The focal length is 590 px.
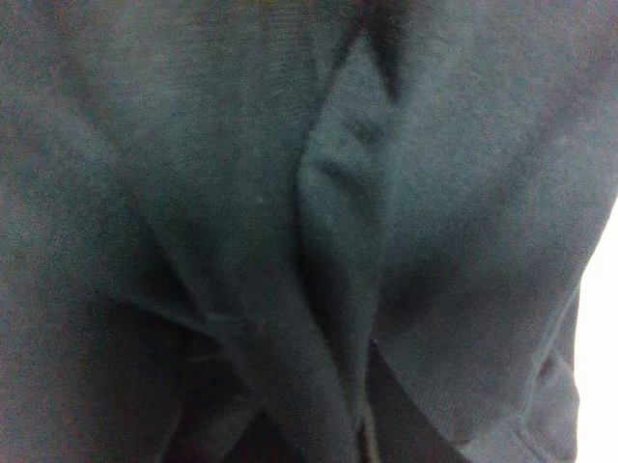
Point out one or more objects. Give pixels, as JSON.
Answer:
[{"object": "cloth", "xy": [338, 222]}]

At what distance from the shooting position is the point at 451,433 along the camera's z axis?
14.9cm

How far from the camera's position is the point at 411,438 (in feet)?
0.275

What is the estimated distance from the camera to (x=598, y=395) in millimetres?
173

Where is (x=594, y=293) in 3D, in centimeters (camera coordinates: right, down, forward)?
(7.4, 1.6, 15.6)

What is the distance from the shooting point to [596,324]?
6.34 inches

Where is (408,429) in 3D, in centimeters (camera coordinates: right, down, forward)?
(1.4, 2.9, 8.6)

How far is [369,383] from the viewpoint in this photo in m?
0.098

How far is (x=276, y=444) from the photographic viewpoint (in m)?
0.082

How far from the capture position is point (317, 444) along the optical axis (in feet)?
0.268

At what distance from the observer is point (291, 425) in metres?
0.086
